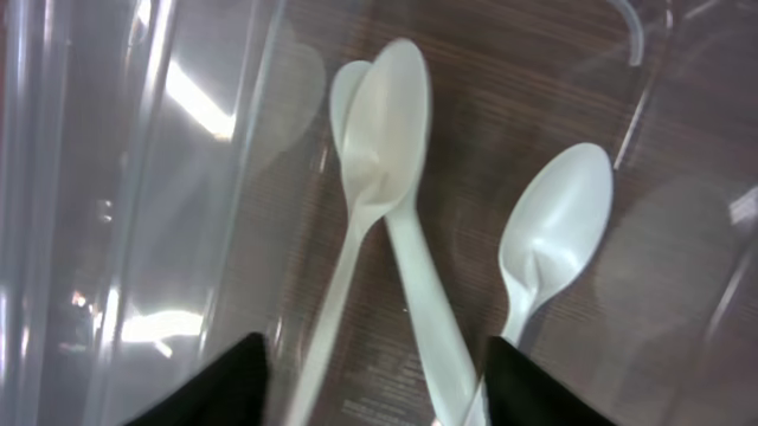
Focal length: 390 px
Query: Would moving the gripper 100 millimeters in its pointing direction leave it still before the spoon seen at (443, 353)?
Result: nope
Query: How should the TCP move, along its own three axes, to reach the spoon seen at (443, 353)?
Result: right by 28 millimeters, then down by 50 millimeters, then forward by 51 millimeters
